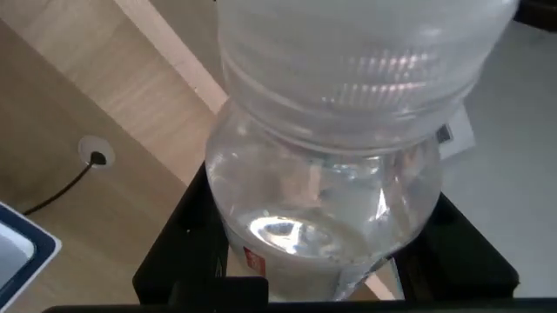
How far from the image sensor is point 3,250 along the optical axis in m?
0.278

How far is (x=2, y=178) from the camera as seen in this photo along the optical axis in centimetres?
31.1

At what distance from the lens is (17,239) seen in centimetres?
28.8

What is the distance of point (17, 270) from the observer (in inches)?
11.02

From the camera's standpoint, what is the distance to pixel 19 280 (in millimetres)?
275

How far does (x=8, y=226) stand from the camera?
28.3 cm

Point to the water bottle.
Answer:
(326,174)
